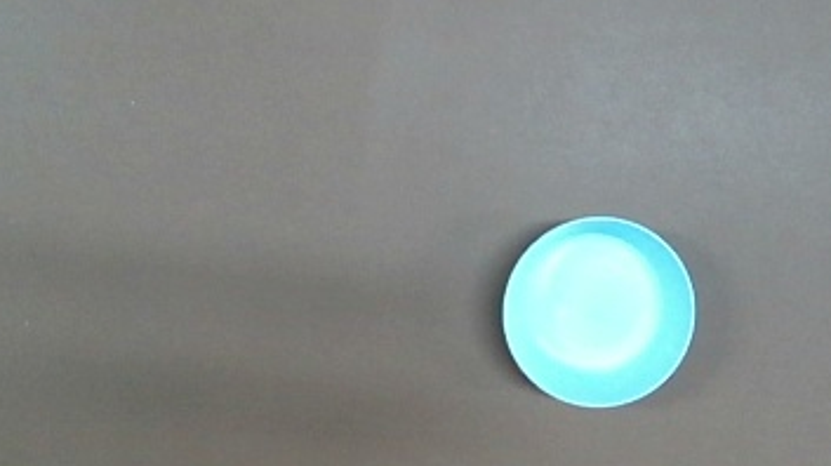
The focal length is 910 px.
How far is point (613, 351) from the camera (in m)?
0.609
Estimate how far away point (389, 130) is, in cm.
60.1
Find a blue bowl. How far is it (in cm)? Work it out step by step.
Location: (596, 314)
Opposite edges: (504, 311), (693, 311)
Span in pixels = 693 - 504 = 189 px
True span ≈ 12.1 cm
Distance from the camera = focal length * true span / span in pixels = 910 * 12.1 / 189 = 58.3 cm
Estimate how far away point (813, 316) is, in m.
0.615
